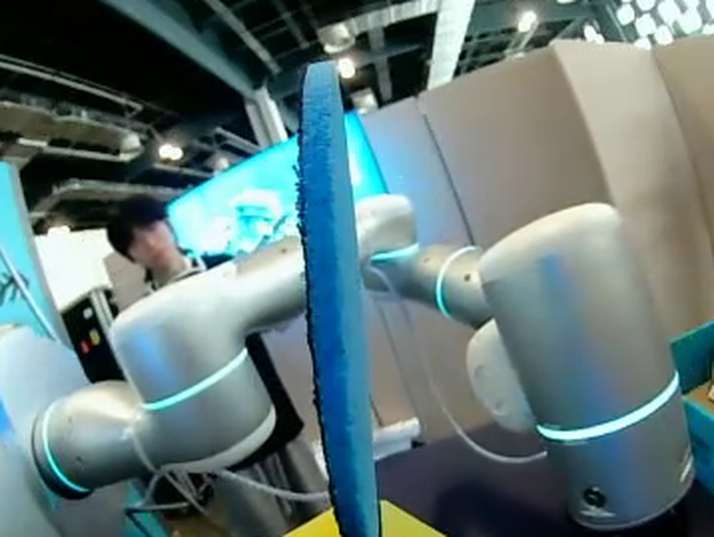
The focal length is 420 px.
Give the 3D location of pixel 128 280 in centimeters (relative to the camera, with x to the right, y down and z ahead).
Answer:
(-147.2, 2.0, 243.9)

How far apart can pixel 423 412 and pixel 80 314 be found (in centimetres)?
230.0

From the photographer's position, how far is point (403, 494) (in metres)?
0.807

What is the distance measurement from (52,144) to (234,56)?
2598mm

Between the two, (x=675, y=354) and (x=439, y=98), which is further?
(x=439, y=98)

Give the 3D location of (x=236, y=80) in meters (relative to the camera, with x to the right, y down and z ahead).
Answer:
(-1.551, -2.516, 4.984)

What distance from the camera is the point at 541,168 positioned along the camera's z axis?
1701 millimetres

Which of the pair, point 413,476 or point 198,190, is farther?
point 198,190

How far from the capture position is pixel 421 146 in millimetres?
1965

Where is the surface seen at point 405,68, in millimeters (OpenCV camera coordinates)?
(756, -3292, 6290)

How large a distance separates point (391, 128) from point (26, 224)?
227.9cm

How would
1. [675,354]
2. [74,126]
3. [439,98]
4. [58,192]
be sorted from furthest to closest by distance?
[58,192] → [74,126] → [439,98] → [675,354]

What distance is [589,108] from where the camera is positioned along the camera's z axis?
150.9cm

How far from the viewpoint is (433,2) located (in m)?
4.483

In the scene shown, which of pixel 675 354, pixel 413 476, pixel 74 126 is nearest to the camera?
pixel 675 354

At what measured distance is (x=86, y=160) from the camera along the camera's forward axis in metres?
4.667

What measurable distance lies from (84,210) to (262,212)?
459.7 cm

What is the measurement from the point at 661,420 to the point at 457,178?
186.2 cm

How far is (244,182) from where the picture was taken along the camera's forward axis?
6.008 ft

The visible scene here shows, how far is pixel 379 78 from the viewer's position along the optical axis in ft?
20.453

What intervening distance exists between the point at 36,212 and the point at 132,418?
5.622 metres

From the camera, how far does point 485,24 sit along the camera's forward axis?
4.959 meters

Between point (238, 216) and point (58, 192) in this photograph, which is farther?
point (58, 192)
